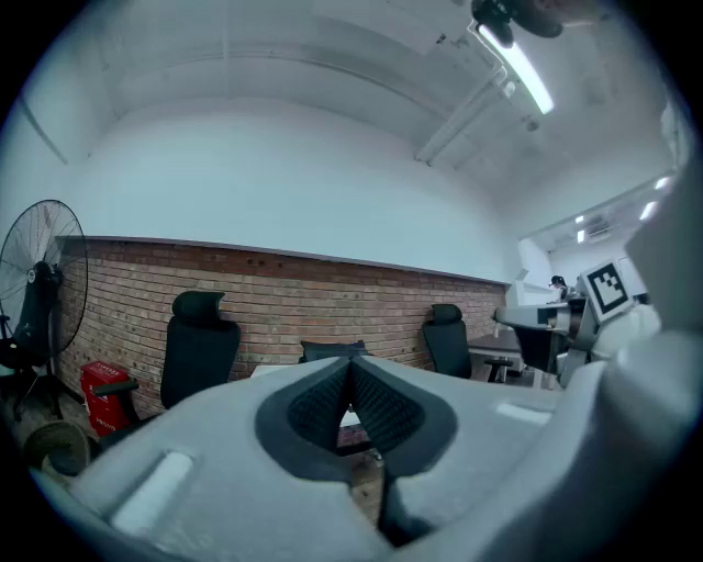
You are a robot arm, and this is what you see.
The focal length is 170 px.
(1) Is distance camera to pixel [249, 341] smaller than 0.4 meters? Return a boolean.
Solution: False
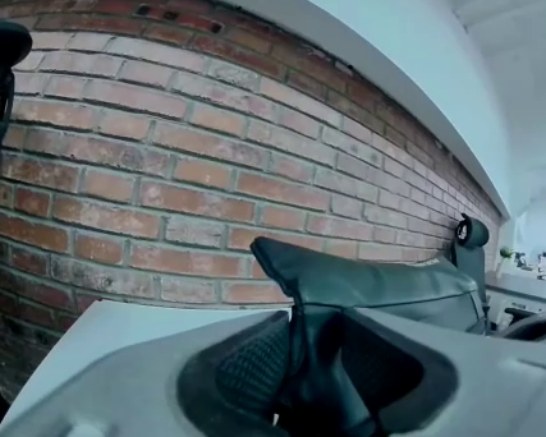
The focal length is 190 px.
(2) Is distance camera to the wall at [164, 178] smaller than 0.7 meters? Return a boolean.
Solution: True
